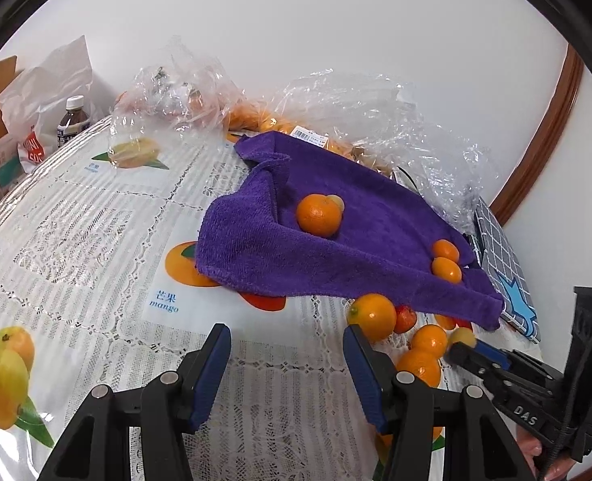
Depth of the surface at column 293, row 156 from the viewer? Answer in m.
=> Around 0.31 m.
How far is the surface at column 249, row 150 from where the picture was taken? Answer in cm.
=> Around 27 cm.
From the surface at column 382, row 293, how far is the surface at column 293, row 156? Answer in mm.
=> Around 204 mm.
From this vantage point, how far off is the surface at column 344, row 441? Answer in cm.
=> Around 10 cm.
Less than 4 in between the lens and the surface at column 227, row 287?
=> No.
